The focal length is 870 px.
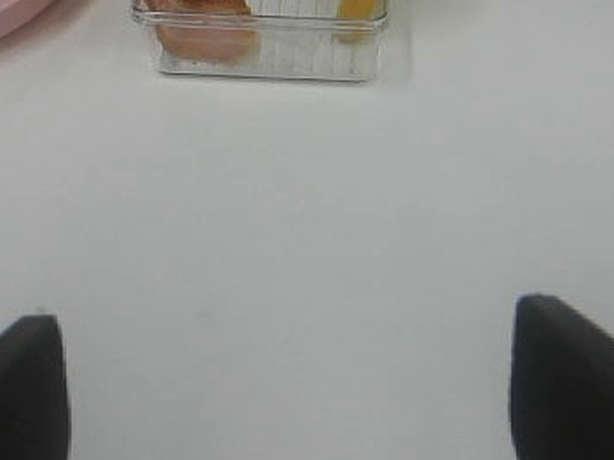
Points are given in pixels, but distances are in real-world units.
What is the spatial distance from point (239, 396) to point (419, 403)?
74mm

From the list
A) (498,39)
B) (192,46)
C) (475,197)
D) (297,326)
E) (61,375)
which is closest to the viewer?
(61,375)

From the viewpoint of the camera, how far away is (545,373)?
111 mm

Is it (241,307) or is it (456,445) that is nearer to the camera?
(456,445)

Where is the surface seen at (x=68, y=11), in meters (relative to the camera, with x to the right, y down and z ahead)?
(-0.140, -0.129, 0.501)

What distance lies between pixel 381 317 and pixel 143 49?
0.209 metres

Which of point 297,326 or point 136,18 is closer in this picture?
point 297,326

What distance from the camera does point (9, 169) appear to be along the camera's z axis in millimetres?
436

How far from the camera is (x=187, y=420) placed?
1.200ft

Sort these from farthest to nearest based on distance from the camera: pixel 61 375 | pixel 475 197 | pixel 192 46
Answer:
pixel 192 46 > pixel 475 197 > pixel 61 375

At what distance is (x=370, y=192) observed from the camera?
16.86 inches

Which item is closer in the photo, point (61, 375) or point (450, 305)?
point (61, 375)

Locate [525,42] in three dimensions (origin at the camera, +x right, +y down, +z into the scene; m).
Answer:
(0.122, -0.105, 0.485)

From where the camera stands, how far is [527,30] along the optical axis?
1.608ft

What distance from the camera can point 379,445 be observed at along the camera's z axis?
0.361 metres

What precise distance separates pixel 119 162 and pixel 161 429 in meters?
0.141

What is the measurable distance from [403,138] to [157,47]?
0.140 metres

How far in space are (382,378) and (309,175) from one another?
0.111 m

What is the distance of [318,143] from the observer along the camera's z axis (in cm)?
44.6

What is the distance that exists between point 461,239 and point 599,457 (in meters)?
0.319

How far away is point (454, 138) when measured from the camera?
0.448 meters

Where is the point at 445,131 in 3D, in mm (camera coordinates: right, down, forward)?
(72, -51, 450)

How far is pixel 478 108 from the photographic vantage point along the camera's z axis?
45.9cm
